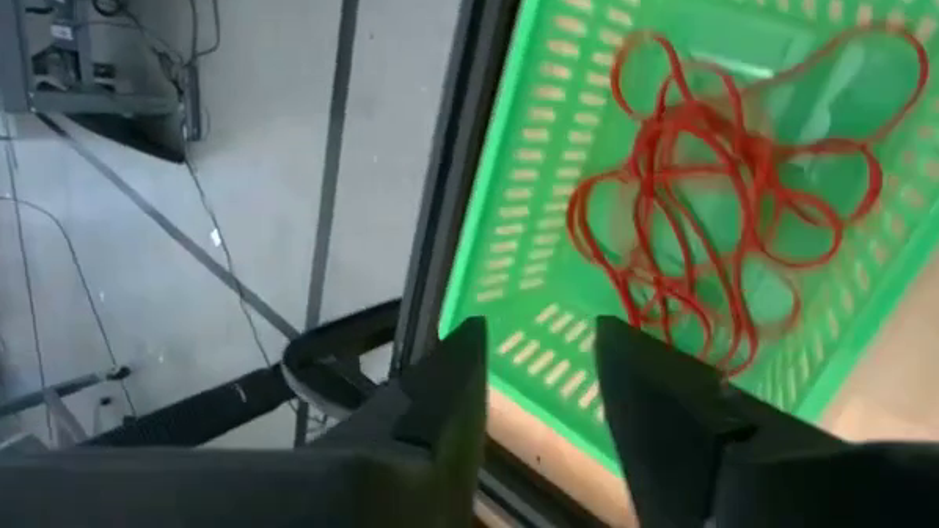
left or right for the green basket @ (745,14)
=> right
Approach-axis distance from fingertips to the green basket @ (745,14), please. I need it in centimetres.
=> 7.4
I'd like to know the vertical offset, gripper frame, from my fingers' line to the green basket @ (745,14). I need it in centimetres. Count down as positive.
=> -7.0
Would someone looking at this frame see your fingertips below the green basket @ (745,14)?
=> yes
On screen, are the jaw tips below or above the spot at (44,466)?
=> above
